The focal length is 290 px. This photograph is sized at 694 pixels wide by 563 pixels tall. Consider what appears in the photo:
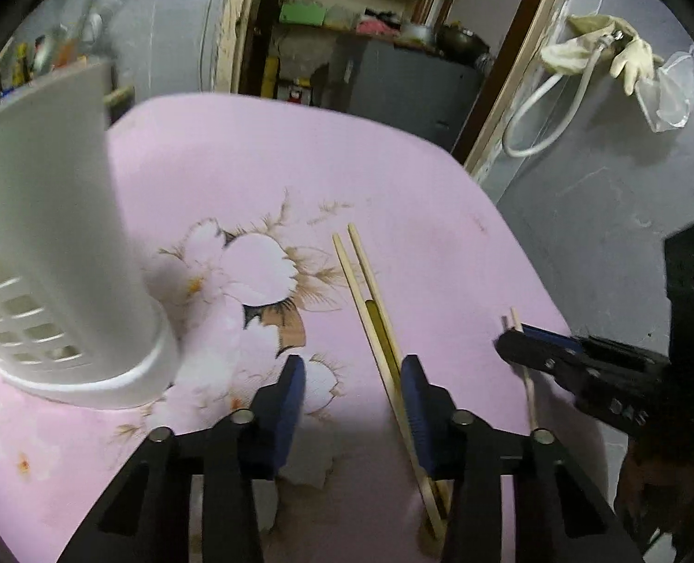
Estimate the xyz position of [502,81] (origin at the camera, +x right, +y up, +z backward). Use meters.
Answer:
(0.428, 0.561, -0.554)

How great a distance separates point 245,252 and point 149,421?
0.362 feet

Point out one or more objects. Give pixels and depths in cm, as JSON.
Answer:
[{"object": "pink flowered cloth", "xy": [394, 173], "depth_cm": 26.7}]

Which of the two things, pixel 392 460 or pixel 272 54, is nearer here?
pixel 392 460

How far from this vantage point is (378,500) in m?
0.10

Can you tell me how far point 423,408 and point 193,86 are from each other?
2.339 feet

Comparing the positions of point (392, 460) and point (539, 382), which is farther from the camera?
point (539, 382)

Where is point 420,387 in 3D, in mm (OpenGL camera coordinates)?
(26, -37, -93)

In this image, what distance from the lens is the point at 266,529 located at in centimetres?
7.9

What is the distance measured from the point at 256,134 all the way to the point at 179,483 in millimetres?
296

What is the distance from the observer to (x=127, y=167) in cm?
18.7

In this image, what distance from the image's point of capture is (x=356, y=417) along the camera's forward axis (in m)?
0.12

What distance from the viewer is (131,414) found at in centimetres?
9.1

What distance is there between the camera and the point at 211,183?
0.20m

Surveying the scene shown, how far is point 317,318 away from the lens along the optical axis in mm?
151

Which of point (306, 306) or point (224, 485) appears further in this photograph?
point (306, 306)

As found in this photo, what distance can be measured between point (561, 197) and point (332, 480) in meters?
0.79

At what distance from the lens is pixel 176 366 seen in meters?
0.11
